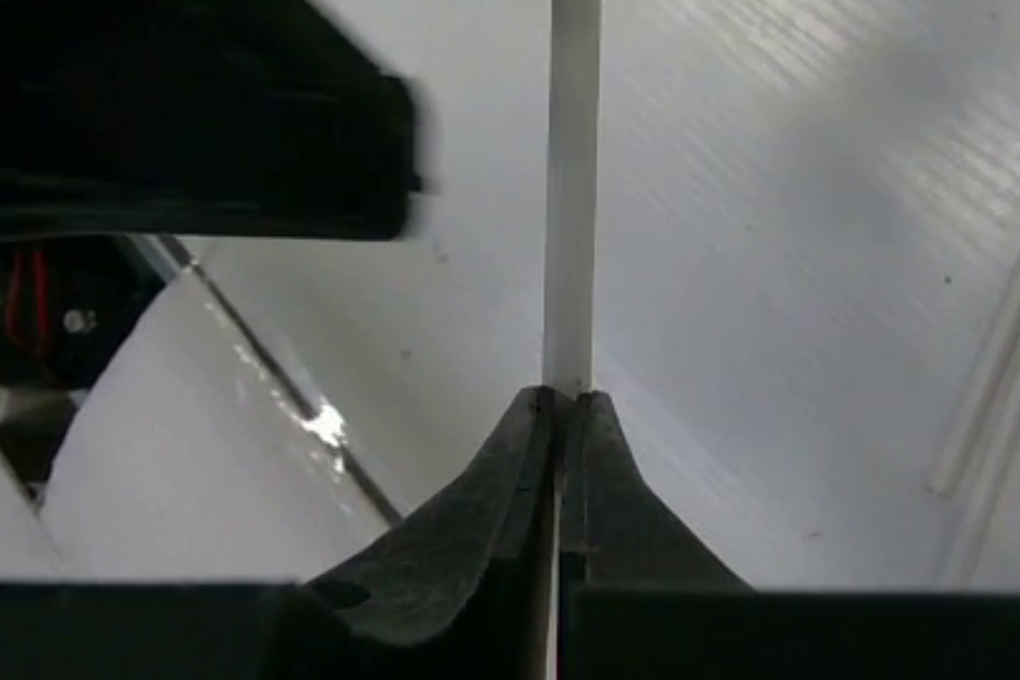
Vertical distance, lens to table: 30.1 cm.
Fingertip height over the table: 16.8 cm.
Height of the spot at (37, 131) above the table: 25.1 cm.
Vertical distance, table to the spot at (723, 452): 0.0 cm.
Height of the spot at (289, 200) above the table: 23.7 cm.
